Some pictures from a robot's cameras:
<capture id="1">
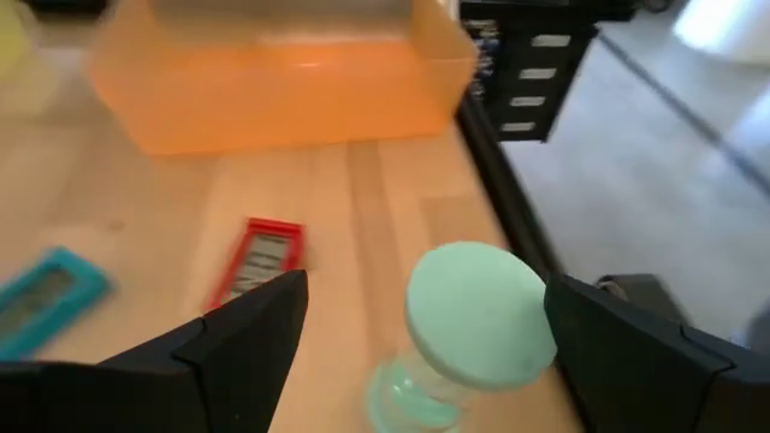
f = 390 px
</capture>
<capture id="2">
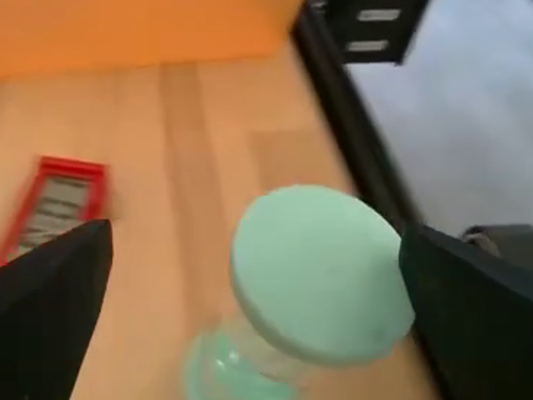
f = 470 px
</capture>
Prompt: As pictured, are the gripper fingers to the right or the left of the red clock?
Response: right

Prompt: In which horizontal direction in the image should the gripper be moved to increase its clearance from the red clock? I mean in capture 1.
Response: right

